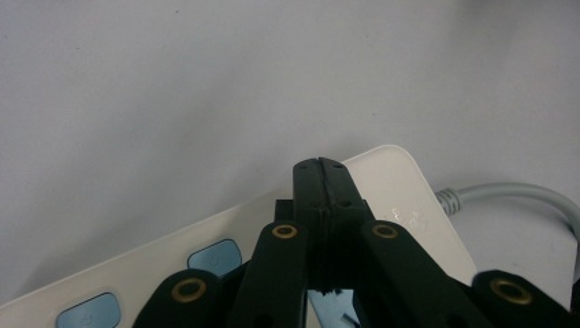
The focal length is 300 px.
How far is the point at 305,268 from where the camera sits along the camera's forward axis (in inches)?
2.35

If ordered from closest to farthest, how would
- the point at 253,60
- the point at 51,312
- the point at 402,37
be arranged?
the point at 51,312 → the point at 253,60 → the point at 402,37

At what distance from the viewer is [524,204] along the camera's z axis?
0.546 feet

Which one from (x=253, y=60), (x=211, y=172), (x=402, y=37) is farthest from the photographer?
(x=402, y=37)

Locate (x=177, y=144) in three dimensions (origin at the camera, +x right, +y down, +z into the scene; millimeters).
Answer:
(-56, -10, 147)

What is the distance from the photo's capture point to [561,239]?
16.3 centimetres

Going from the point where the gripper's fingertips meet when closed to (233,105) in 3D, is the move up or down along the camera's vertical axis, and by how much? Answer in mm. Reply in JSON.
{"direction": "up", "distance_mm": 38}

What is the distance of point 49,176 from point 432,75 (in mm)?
213

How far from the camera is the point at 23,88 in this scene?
0.471 ft

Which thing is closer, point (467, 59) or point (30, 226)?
point (30, 226)

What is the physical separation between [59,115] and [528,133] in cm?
26.2

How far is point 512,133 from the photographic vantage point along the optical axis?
0.592 feet

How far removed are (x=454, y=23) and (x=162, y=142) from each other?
20.3 cm

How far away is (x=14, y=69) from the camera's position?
146mm

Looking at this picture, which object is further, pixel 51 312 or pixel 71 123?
pixel 71 123

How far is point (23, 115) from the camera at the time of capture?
14.0 cm

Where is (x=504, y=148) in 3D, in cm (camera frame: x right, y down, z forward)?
(12.8, -1.0, 17.6)

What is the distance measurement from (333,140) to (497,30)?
5.98 inches

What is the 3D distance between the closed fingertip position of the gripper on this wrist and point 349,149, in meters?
0.054

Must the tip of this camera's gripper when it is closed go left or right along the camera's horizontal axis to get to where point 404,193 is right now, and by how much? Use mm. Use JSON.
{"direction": "right", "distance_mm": 38}

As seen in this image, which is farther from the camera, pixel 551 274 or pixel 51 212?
pixel 551 274

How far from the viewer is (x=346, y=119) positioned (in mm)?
165

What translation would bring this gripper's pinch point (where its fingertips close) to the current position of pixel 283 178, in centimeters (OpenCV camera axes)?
(-1.3, 0.0, 3.6)

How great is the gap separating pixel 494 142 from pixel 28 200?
0.243 m

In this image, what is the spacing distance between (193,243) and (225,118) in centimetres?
7.1

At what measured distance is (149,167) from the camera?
0.463ft

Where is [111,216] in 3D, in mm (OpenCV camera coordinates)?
(-80, 23, 132)
